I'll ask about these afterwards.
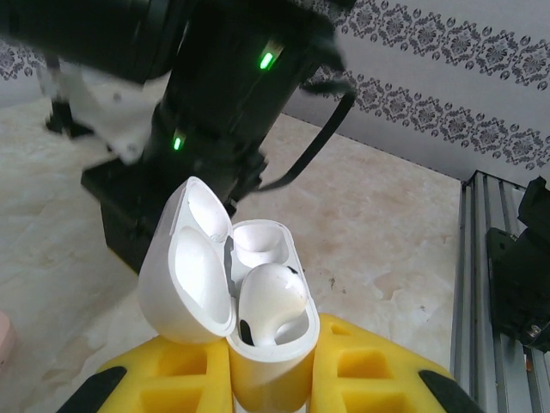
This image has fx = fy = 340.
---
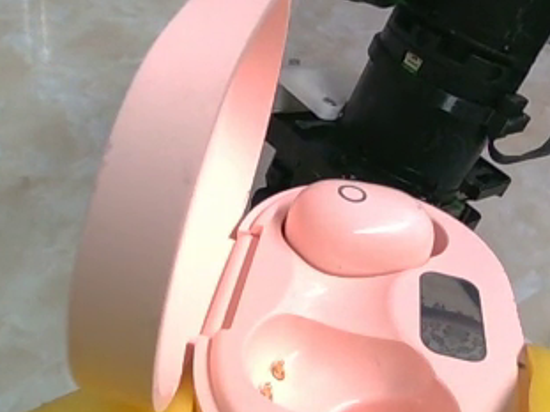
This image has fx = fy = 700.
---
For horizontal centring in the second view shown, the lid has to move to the right.
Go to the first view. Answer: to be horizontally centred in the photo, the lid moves right.
